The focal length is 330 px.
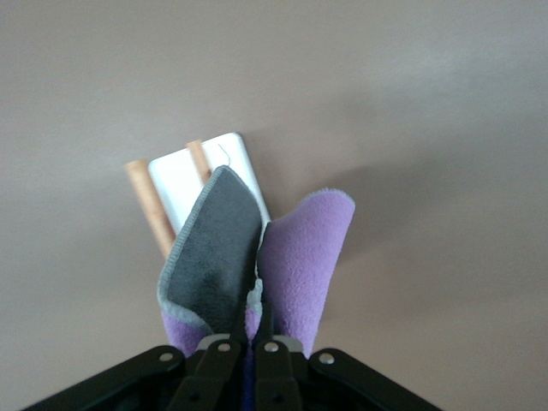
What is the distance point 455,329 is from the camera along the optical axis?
430mm

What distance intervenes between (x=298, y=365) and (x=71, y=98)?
0.380 m

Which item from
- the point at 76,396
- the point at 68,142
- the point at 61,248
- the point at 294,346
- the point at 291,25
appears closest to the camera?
the point at 76,396

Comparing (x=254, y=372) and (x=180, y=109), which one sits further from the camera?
(x=180, y=109)

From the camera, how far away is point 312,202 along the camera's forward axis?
8.44 inches

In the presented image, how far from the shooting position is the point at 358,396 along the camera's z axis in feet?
0.309

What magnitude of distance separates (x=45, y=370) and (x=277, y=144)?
42.4 centimetres

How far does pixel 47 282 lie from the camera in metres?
0.407

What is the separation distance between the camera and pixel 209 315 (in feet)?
0.580

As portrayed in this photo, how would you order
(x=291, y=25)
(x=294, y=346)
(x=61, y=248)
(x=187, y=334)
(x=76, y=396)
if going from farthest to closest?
(x=61, y=248), (x=291, y=25), (x=187, y=334), (x=294, y=346), (x=76, y=396)

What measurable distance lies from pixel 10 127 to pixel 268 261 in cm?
35.7

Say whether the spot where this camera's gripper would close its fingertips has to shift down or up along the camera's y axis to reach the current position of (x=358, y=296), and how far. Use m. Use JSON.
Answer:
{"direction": "down", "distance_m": 0.048}

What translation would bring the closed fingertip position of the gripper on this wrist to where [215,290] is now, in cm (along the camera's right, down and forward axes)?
(-2.4, -1.7, 2.1)

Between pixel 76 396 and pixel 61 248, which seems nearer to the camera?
pixel 76 396

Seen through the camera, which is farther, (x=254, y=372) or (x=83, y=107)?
(x=83, y=107)

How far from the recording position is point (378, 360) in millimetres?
439

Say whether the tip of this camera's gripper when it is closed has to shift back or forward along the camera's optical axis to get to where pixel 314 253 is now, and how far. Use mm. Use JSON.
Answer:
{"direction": "forward", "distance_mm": 25}

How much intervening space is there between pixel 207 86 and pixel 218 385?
0.327 meters

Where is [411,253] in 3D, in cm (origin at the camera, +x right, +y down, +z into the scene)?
(16.5, 5.4, 40.5)

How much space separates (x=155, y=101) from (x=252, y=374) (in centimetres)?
32.9

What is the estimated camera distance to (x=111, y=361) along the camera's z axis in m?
0.434

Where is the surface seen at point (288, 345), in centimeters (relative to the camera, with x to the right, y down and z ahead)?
(0.5, 5.1, 12.4)

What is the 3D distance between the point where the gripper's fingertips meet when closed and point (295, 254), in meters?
0.049

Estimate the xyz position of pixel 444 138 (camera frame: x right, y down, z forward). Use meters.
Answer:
(0.191, -0.080, 0.374)

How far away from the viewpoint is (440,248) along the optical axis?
1.326ft

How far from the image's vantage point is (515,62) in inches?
14.03

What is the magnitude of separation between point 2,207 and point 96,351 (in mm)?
211
